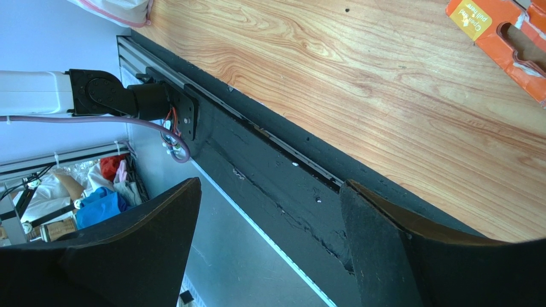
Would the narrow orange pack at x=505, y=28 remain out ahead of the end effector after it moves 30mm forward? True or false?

True.

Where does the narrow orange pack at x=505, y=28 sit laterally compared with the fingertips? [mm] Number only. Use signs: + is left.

-122

